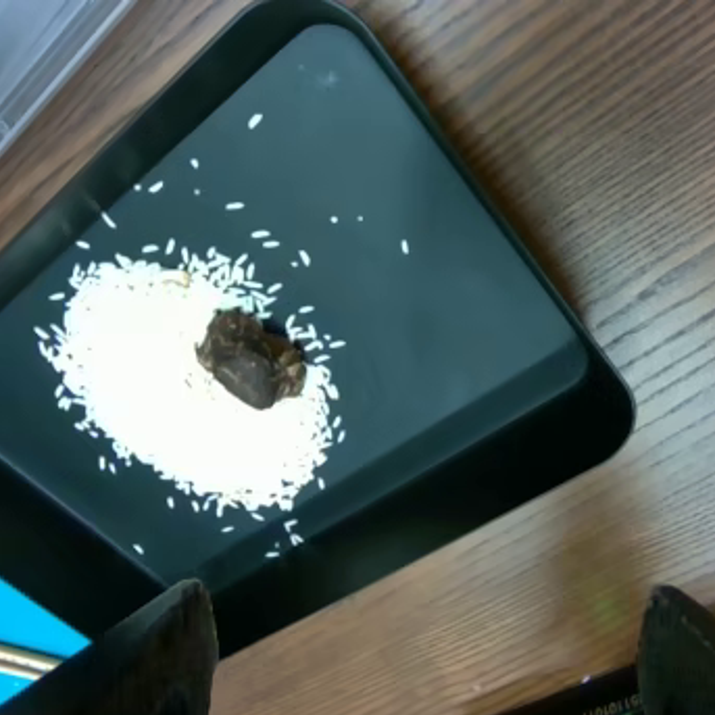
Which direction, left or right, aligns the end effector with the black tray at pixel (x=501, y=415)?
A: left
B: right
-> B
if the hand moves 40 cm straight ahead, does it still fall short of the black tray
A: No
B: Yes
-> A
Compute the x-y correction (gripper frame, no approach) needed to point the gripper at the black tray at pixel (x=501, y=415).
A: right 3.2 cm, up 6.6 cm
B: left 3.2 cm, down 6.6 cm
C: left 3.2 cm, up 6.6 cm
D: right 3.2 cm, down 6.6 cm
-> D
